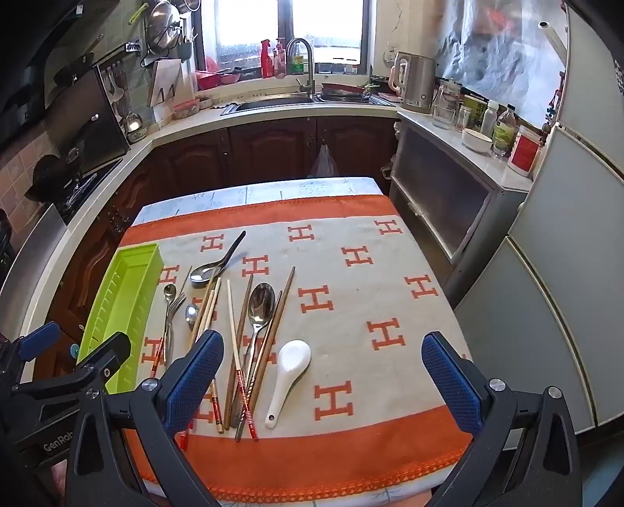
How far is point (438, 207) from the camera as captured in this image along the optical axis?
2.482 ft

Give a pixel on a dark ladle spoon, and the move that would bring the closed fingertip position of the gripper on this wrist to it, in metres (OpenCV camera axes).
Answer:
(218, 265), offset (-0.180, -0.040, 0.255)

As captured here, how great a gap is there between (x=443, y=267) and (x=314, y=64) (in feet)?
4.44

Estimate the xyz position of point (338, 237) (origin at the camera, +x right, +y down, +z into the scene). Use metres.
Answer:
(0.029, -0.056, 0.445)

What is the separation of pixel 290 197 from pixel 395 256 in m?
0.28

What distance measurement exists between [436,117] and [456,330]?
0.81m

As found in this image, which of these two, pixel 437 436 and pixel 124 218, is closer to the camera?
pixel 437 436

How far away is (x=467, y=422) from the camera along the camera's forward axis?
61 mm

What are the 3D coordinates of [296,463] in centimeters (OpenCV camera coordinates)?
(-3.1, 22.4, 20.5)

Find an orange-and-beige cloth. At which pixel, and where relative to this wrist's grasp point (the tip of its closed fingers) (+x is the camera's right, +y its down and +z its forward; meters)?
(351, 312), offset (0.041, 0.028, 0.213)

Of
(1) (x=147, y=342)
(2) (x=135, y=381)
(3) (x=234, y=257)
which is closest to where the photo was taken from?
(2) (x=135, y=381)

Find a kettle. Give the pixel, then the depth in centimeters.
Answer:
[415, 82], 77.9 centimeters

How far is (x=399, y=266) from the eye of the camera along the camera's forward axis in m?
0.40

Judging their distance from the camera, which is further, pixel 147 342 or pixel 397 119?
pixel 397 119

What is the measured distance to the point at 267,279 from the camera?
0.38 meters

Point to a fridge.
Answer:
(566,273)

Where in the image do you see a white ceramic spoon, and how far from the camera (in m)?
[291, 371], 0.266 m

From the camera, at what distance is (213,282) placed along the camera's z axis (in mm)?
372

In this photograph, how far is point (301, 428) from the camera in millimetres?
236

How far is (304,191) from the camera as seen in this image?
0.56m

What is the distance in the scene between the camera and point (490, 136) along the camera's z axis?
2.017 ft

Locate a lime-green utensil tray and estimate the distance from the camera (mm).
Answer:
(125, 312), 319 mm

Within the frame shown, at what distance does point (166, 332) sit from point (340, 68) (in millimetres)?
1609
